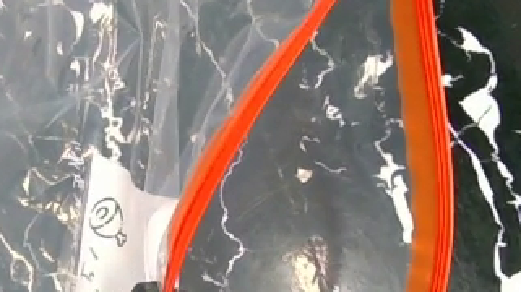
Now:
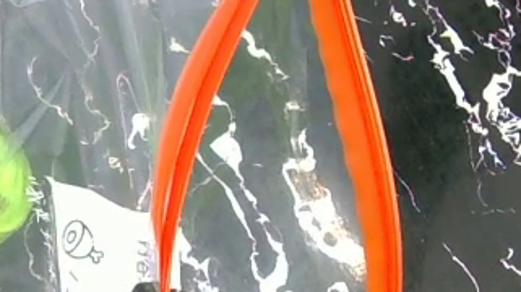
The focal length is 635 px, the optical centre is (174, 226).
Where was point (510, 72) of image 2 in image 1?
out of view
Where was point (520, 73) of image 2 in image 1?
out of view
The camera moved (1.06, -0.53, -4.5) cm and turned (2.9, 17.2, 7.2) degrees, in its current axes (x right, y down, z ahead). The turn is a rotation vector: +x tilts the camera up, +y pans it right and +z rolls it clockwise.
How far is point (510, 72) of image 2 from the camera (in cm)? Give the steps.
Same point in image 1: out of view, so can't triangulate
Depth by eye ≈ 38.0 cm
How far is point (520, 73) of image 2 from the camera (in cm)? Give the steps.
Same point in image 1: out of view, so can't triangulate
Depth by eye ≈ 38.1 cm
